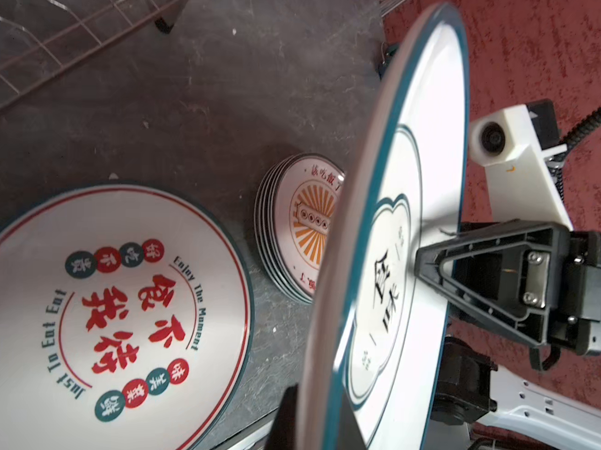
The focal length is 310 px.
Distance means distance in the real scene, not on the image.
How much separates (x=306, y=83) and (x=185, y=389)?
16.34 inches

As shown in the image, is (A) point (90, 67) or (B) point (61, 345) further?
(A) point (90, 67)

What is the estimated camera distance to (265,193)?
348 mm

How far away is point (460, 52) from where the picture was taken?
141mm

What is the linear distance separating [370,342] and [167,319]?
18.8 centimetres

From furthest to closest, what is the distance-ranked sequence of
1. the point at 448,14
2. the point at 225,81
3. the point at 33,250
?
the point at 225,81
the point at 33,250
the point at 448,14

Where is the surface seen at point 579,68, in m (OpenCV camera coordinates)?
(0.511, -0.268, 0.546)

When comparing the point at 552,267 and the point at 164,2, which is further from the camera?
the point at 164,2

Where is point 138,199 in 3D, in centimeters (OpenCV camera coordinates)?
(-12.9, -1.9, 25.4)

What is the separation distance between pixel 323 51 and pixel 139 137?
1.210ft

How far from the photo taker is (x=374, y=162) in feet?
0.222

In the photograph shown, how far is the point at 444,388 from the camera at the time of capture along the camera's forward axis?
0.367 metres

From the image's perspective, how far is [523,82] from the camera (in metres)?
0.606

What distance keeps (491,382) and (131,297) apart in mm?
417

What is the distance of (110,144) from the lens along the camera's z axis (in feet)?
0.894

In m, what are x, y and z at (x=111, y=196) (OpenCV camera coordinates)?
(-0.142, -0.020, 0.240)

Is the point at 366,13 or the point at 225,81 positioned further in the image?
the point at 366,13

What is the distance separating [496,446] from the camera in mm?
638

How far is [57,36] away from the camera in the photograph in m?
0.259

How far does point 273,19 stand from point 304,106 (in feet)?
0.398

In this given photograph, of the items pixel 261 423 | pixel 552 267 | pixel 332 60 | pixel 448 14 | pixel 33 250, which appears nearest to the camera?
pixel 448 14

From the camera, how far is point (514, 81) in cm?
61.6

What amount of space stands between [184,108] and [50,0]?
12.1cm
